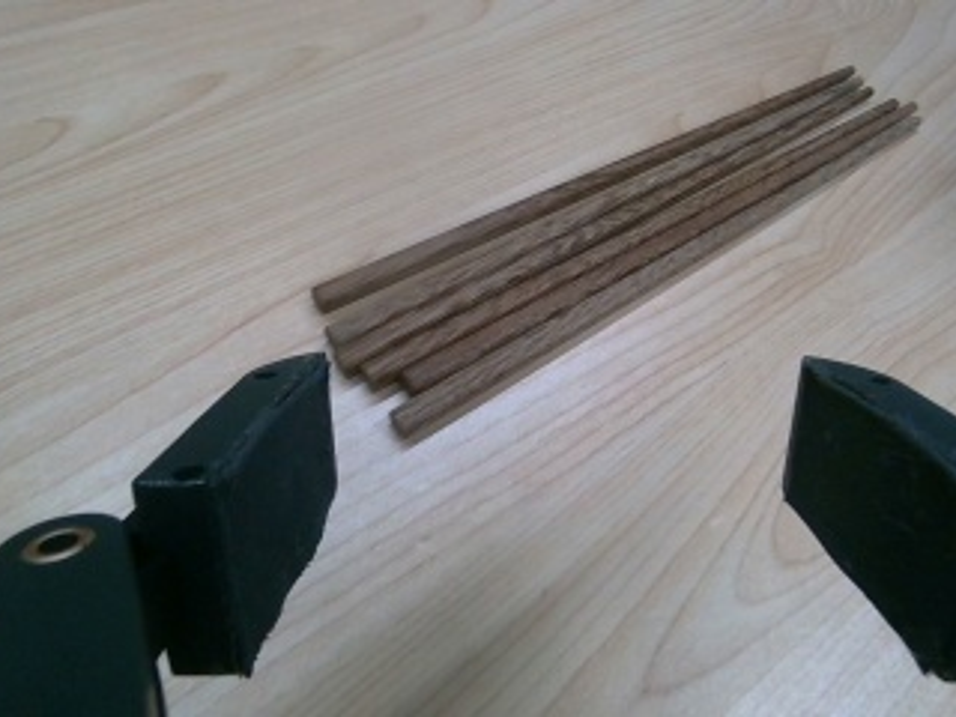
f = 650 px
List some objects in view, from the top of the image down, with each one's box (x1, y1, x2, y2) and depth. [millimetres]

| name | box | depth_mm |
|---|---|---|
| brown wooden chopstick | [314, 66, 854, 311] | 170 |
| brown wooden chopstick | [350, 90, 869, 385] | 164 |
| brown wooden chopstick | [400, 102, 914, 391] | 180 |
| brown wooden chopstick | [391, 117, 917, 439] | 155 |

